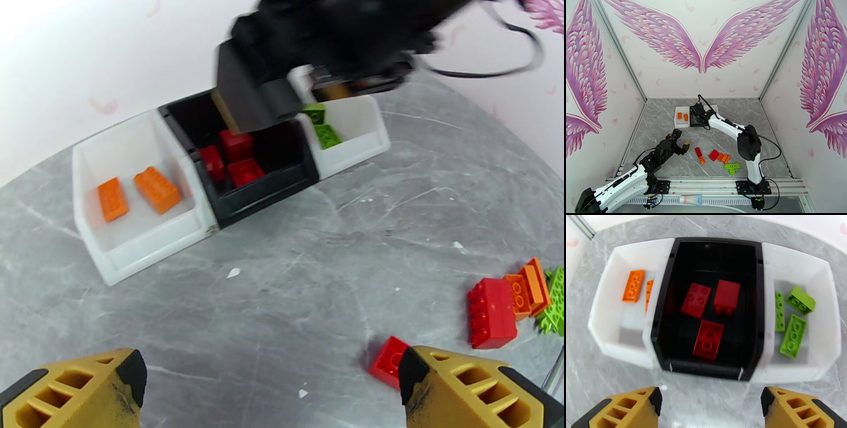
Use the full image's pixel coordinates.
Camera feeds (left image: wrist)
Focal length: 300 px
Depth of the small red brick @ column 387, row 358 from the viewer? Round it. 20 cm
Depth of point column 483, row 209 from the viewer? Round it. 32 cm
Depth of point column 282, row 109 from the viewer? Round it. 14 cm
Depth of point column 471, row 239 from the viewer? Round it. 29 cm
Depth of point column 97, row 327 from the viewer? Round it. 23 cm
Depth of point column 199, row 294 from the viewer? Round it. 26 cm
